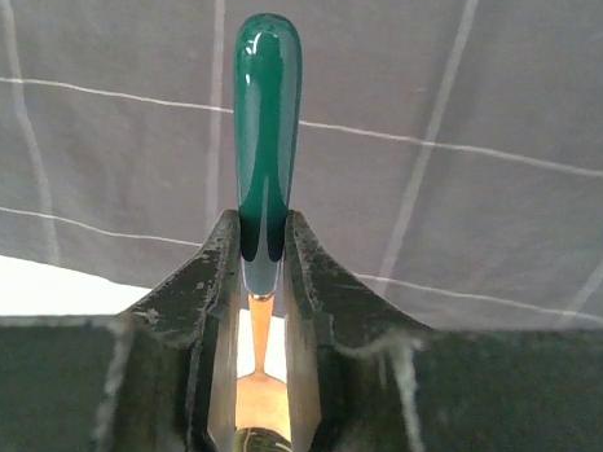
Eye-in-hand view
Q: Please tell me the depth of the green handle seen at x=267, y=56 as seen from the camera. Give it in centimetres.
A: About 11.2cm
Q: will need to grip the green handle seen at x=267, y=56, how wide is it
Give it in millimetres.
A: About 15mm
